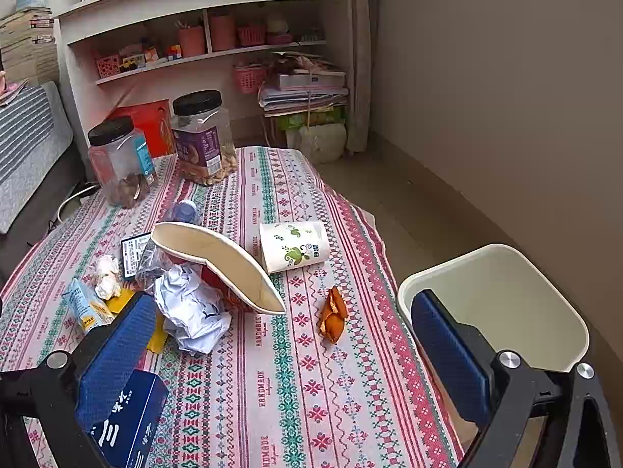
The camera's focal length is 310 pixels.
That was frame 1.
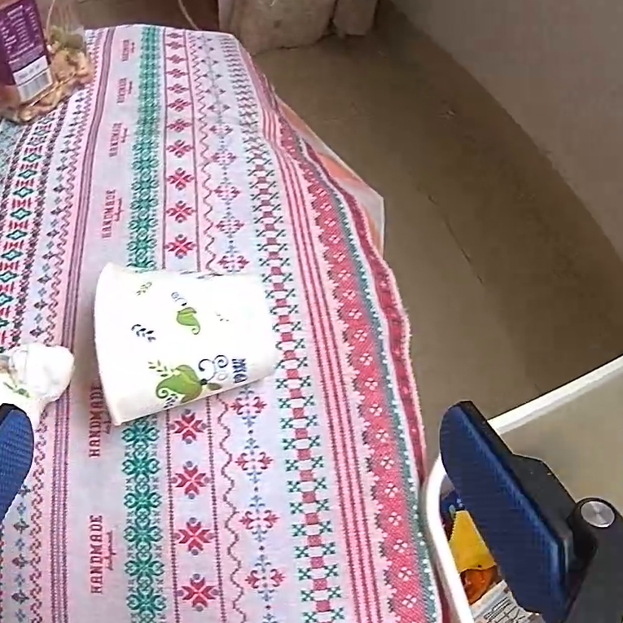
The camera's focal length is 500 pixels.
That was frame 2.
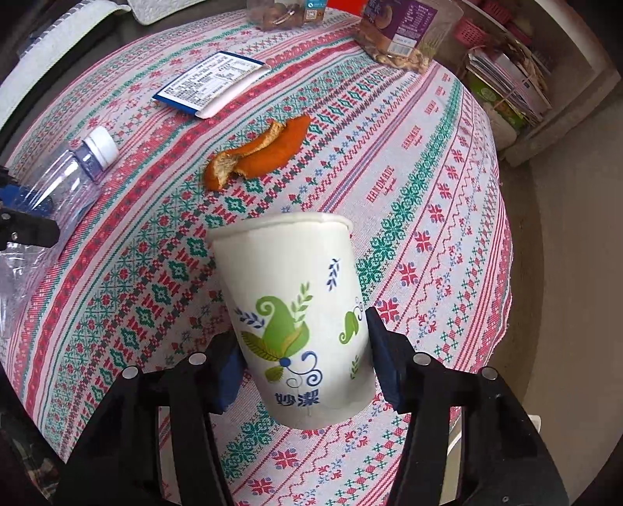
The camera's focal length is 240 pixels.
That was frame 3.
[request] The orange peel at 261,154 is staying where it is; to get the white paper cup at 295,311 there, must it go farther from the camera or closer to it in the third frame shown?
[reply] Farther
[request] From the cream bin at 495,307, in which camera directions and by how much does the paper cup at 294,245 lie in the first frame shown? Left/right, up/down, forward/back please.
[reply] Left by 0.338 meters; up by 0.121 meters; back by 0.040 meters
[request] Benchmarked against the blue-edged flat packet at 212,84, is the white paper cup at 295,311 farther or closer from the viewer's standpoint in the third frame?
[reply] Closer
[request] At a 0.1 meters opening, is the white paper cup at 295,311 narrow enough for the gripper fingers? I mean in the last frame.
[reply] Yes
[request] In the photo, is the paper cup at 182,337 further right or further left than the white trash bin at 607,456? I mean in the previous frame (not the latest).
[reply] Left
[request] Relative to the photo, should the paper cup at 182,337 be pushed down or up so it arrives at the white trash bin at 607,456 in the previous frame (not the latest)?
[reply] Down
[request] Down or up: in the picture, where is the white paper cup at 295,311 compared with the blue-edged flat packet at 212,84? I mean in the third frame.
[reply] Down
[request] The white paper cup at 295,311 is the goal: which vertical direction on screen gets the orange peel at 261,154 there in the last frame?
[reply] Down
